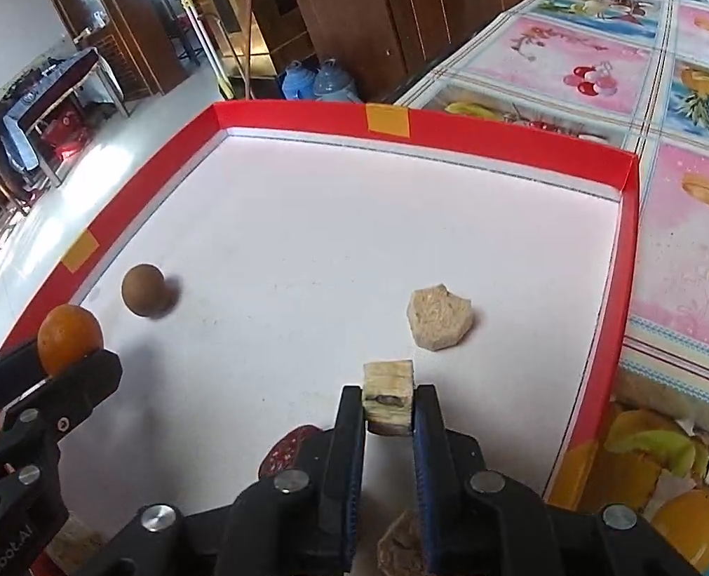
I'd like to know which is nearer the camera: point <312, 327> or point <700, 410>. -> point <700, 410>
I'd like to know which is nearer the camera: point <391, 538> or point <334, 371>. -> point <391, 538>
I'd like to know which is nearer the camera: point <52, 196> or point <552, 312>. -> point <552, 312>
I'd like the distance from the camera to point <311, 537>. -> 6 centimeters
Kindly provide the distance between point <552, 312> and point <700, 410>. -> 7 centimeters
